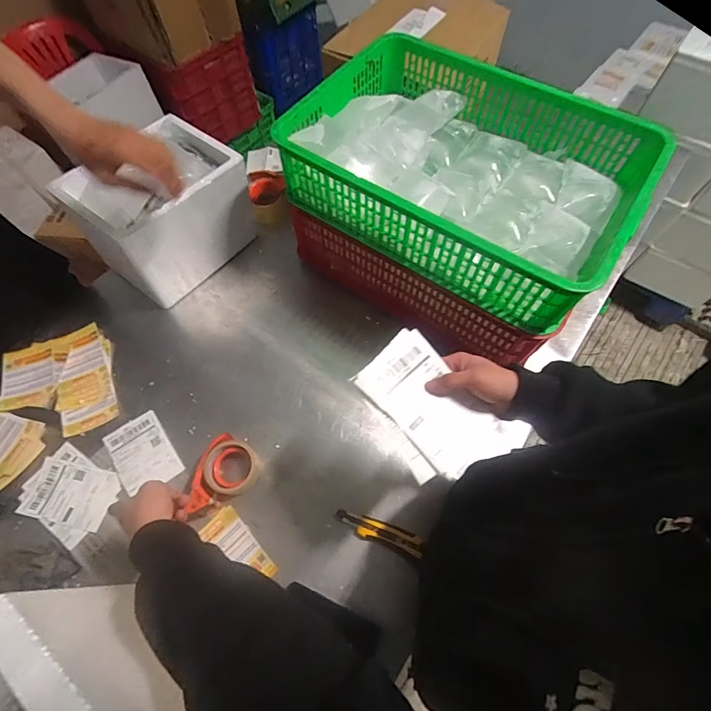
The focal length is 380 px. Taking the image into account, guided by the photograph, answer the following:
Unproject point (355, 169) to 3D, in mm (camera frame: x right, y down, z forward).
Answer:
(-1, -353, 725)

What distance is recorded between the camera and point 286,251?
37.71 inches

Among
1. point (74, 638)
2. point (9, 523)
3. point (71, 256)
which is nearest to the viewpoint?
point (74, 638)

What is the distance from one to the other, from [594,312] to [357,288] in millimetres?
538

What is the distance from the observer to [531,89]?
68.3 centimetres

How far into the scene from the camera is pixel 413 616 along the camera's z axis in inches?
23.82

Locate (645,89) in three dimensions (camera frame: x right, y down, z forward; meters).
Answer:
(1.173, -1.073, 1.542)

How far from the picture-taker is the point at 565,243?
0.66 metres

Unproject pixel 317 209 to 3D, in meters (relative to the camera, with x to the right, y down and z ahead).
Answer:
(-0.075, -0.283, 0.742)

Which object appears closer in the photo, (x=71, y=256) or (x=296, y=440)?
(x=296, y=440)

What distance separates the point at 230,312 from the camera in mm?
876

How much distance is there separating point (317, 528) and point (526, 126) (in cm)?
85.5

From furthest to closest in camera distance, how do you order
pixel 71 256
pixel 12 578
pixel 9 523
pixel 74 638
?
pixel 71 256 > pixel 9 523 > pixel 12 578 > pixel 74 638

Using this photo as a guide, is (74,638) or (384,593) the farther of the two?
(384,593)

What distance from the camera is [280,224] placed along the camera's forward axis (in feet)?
3.14

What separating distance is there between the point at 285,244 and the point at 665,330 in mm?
1752

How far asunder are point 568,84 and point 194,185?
1.62 m

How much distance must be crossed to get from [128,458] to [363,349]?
503 millimetres

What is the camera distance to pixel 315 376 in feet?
2.63

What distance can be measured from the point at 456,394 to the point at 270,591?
0.30 metres

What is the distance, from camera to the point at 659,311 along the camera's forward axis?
1.69 meters

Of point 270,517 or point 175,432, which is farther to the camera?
point 175,432

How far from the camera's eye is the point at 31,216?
1498 mm
